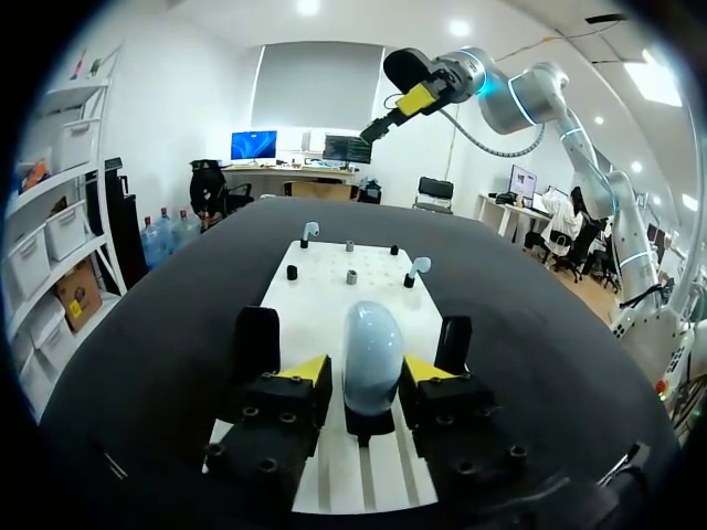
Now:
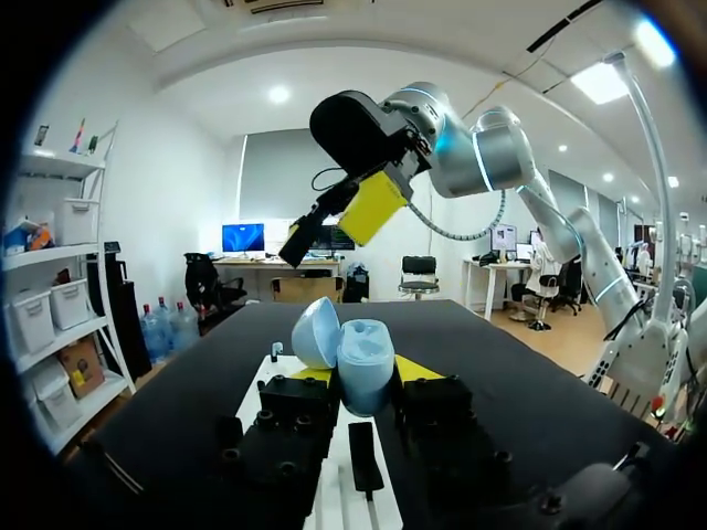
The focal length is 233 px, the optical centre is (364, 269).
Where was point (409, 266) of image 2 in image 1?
[425, 187]
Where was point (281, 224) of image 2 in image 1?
[295, 133]
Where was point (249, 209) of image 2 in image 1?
[262, 116]
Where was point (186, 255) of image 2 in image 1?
[192, 163]
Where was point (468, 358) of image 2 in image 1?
[513, 274]
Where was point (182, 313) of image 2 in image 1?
[185, 221]
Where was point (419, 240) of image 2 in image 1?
[437, 164]
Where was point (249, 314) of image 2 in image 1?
[260, 208]
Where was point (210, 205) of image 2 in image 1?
[220, 114]
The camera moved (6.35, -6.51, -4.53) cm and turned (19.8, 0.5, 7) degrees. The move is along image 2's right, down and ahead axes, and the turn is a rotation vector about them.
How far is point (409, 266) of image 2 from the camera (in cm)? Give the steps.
Same point in image 1: (425, 187)
Lens distortion: small
Without the rotation = (425, 187) rotated by (-19.8, -0.5, -7) degrees = (414, 264)
Disparity in x = 414 - 409 = 5 px, too small to triangulate
Estimated depth ≈ 215.1 cm
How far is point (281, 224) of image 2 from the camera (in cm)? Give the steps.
Same point in image 1: (295, 133)
Lens distortion: too large to triangulate
Estimated depth ≈ 276.5 cm
